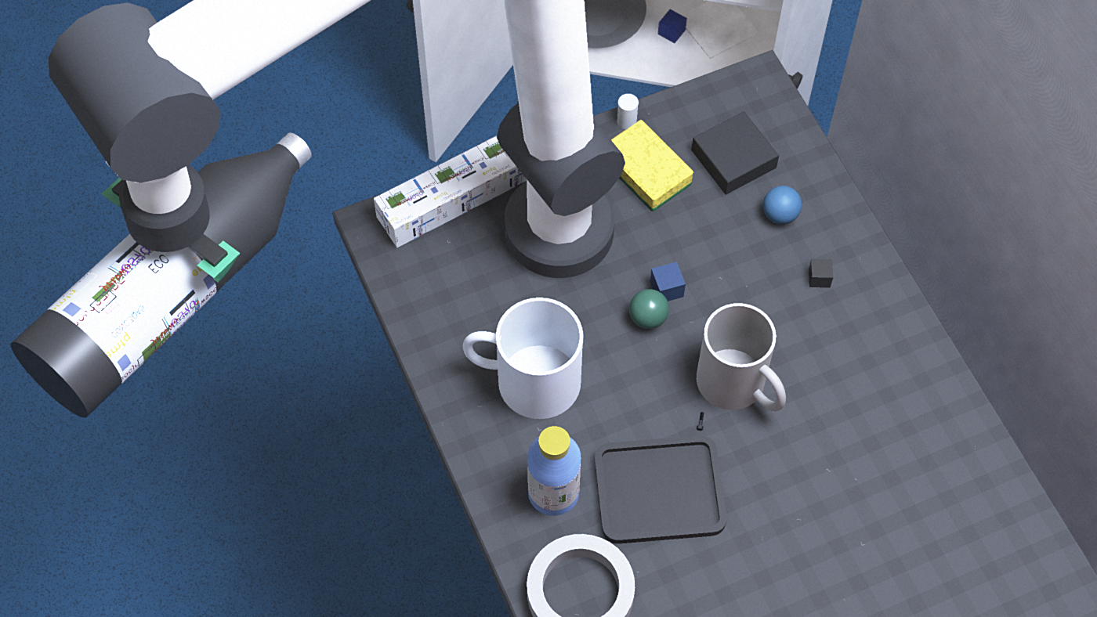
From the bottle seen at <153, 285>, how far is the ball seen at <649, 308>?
2 ft
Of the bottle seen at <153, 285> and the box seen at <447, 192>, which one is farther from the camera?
The box
